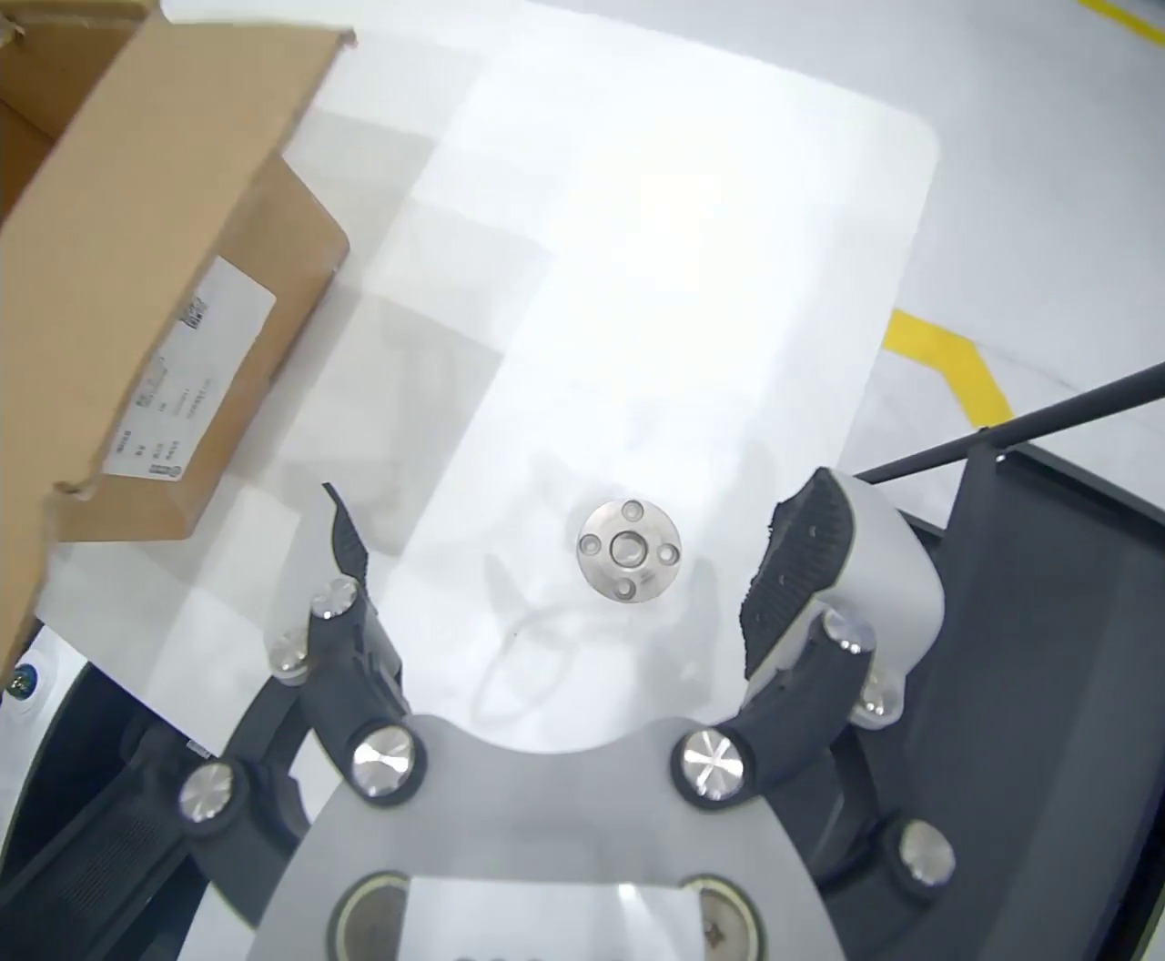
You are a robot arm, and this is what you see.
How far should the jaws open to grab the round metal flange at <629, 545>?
5.6 centimeters.
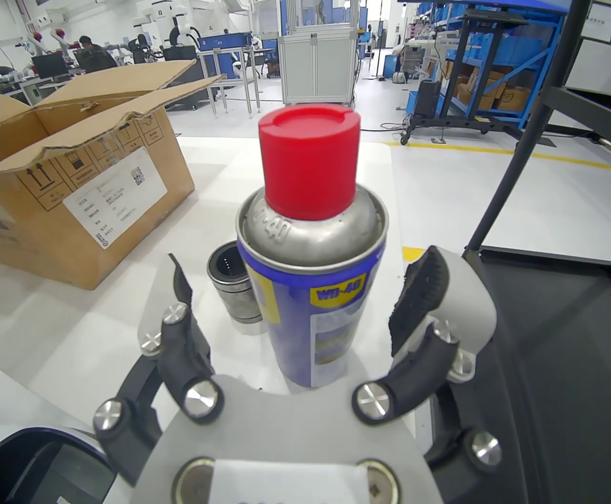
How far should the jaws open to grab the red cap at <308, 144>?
3.1 centimeters.
